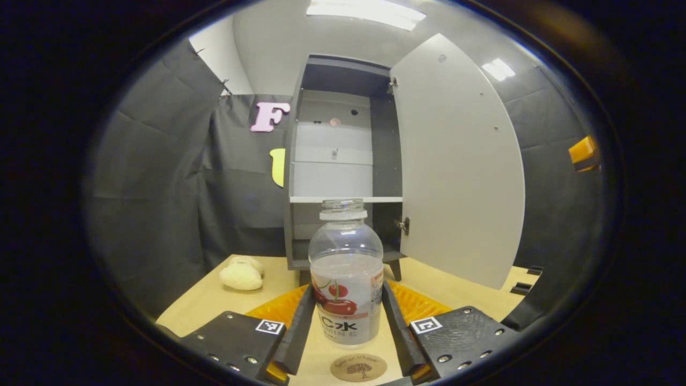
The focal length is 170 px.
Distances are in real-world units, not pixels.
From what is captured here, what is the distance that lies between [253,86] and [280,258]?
375.7 cm

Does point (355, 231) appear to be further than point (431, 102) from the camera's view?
No

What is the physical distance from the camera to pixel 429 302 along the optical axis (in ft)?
0.291

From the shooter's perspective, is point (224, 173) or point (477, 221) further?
point (224, 173)

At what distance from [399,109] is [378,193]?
41.9 centimetres

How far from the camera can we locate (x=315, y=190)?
2.507 ft

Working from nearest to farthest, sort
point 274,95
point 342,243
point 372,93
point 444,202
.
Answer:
point 342,243 < point 444,202 < point 372,93 < point 274,95

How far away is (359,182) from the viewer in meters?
0.822

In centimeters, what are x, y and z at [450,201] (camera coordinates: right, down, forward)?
(25.4, 1.9, 34.5)

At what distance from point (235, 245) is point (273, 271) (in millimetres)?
510

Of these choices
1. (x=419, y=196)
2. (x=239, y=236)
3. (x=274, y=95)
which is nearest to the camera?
(x=419, y=196)

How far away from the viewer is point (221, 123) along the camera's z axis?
100.4 centimetres

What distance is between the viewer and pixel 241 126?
1.100 meters

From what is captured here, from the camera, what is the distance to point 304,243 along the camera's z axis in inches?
24.46

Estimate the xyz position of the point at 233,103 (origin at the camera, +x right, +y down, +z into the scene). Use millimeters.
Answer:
(-974, -925, 1084)

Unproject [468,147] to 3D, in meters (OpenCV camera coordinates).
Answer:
(0.274, -0.118, 0.287)

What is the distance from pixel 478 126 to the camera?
0.247 m

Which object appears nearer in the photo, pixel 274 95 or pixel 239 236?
pixel 239 236

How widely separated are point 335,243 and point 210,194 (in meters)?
1.151

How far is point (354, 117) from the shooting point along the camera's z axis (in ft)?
2.658

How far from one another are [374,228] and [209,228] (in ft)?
3.365

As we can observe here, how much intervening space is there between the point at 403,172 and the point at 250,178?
921mm

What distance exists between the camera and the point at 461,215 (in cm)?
31.2
